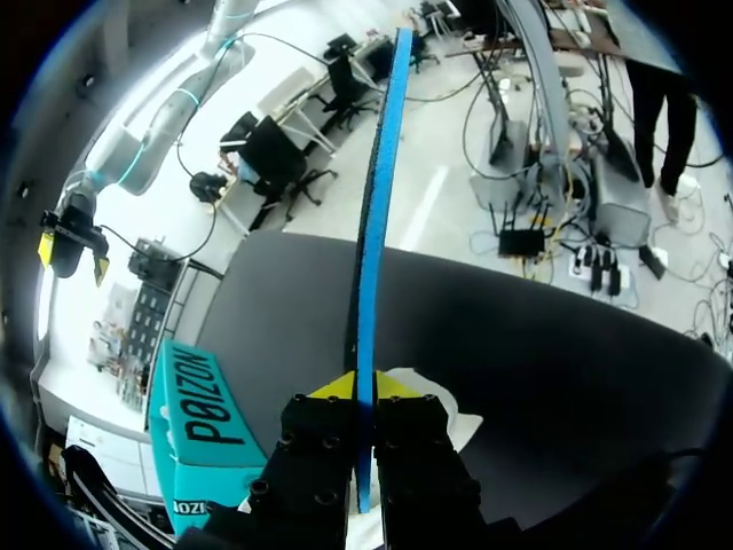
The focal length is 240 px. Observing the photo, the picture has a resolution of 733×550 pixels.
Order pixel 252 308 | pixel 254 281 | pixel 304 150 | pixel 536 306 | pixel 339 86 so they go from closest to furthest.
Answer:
pixel 536 306
pixel 252 308
pixel 254 281
pixel 339 86
pixel 304 150

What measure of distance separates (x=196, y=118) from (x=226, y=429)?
3269 millimetres

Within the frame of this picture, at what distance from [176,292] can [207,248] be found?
0.763 meters

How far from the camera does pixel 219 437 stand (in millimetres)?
277

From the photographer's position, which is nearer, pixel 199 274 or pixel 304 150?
pixel 199 274

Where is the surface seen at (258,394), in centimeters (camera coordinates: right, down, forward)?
(-19.8, 20.3, 37.1)

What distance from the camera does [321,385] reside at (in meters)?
0.299

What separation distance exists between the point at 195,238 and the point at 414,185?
2485 millimetres

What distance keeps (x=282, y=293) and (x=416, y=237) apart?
0.982 m

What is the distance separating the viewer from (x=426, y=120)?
1792 mm

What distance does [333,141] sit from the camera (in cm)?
275.0

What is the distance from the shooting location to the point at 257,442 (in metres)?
0.322

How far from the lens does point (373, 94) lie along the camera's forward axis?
2.814 meters

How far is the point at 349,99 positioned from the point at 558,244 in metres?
2.842

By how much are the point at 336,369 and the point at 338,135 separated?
3.226 metres

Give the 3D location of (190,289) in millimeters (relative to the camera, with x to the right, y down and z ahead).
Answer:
(-2201, 89, 2418)

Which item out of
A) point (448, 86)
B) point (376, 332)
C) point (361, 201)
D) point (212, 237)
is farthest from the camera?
point (212, 237)

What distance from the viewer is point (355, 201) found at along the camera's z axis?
1.807 metres

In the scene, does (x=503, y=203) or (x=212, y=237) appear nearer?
(x=503, y=203)

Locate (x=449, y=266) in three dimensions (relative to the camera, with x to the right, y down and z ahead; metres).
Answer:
(0.093, -0.018, 0.266)

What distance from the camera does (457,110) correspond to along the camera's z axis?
1617 millimetres

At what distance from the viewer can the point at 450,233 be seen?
3.803 feet

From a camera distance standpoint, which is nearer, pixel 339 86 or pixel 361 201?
pixel 361 201
